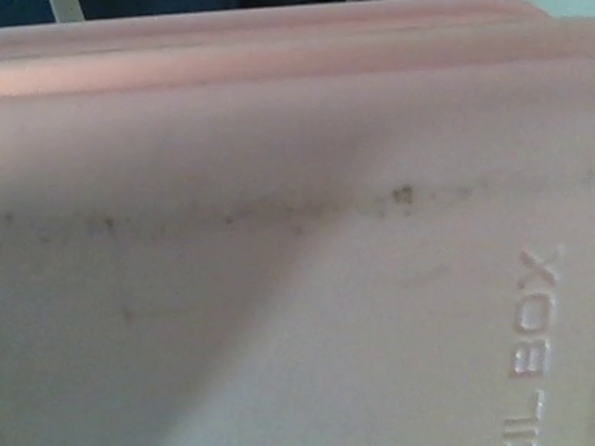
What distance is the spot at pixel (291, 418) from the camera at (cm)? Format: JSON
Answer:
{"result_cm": 6.1}
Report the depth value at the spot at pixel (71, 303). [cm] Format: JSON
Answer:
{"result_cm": 5.5}
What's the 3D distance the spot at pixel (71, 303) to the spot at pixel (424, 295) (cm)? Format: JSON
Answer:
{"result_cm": 3.2}
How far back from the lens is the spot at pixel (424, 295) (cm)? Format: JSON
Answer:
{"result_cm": 5.7}
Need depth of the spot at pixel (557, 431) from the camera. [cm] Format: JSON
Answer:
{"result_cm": 6.4}
